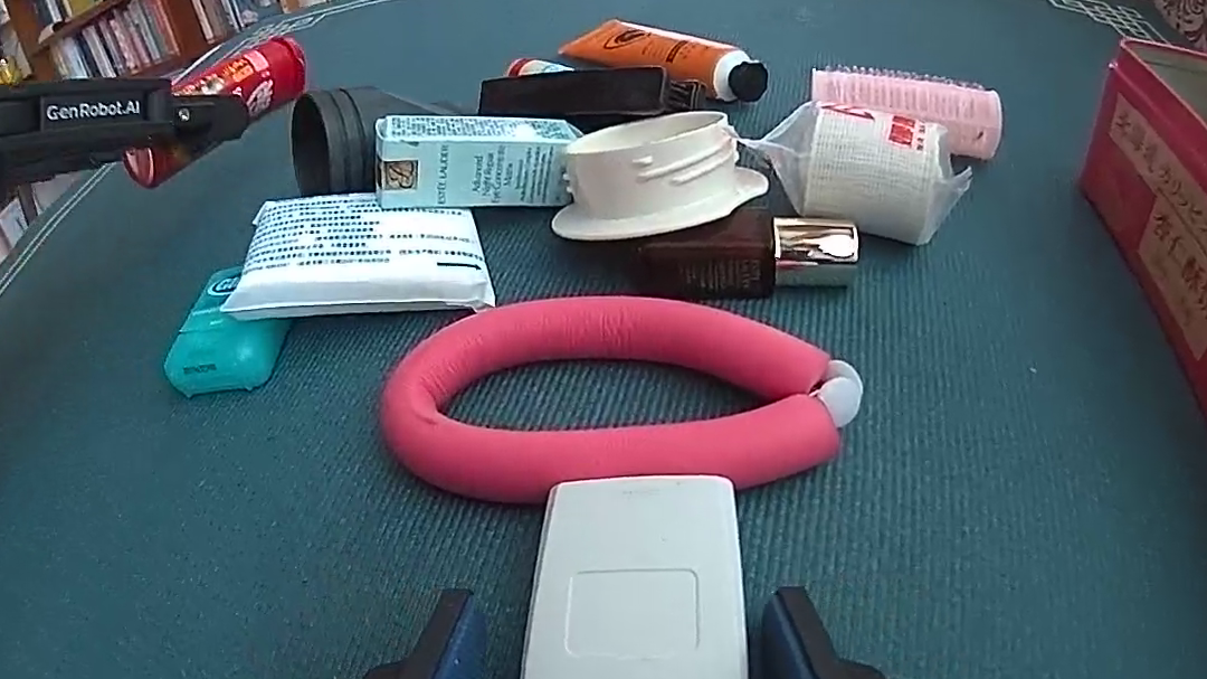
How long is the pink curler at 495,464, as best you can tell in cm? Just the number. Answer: 10.7
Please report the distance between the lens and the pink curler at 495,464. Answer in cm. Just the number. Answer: 14.3
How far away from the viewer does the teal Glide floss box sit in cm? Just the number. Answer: 18.0
